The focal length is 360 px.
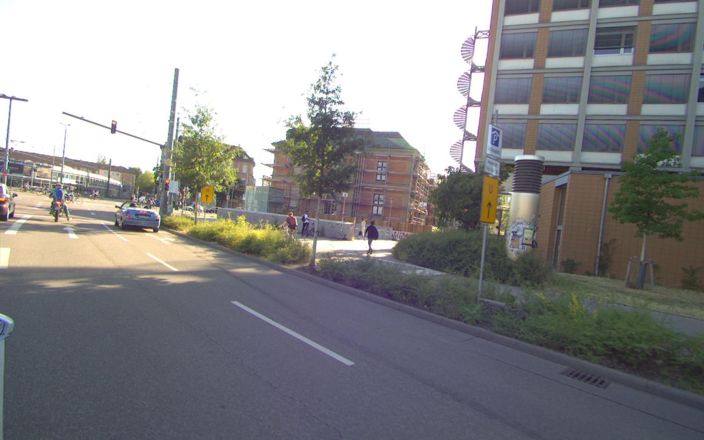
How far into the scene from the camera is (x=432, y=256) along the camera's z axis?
1434 cm

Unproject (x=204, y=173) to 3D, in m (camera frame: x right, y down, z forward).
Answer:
(-7.67, -2.76, 18.56)

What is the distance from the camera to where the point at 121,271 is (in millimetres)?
7652

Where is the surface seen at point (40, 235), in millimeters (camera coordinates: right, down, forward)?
(-10028, 170, 11591)

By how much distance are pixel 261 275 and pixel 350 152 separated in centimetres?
418

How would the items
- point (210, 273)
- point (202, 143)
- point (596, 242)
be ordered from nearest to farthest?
point (210, 273) → point (596, 242) → point (202, 143)

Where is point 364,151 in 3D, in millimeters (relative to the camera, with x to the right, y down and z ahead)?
(321, -2250, 10749)

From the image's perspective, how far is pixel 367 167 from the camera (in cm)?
4664

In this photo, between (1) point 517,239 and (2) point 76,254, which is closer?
(2) point 76,254

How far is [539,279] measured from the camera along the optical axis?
11641mm

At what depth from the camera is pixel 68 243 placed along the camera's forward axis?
10.6 metres

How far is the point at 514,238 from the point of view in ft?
40.9

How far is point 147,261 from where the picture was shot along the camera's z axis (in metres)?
9.35

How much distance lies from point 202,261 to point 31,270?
13.9 feet

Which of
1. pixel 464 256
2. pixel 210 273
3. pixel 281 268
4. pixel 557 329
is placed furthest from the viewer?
pixel 464 256

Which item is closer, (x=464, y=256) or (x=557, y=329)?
(x=557, y=329)

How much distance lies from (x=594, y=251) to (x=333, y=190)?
13711 mm

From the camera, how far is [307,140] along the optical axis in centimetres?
1072

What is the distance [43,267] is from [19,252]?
6.45ft

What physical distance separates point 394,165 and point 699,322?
1506 inches

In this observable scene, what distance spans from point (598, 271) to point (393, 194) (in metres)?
29.6

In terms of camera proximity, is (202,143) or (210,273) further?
(202,143)

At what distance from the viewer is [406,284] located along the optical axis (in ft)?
26.8
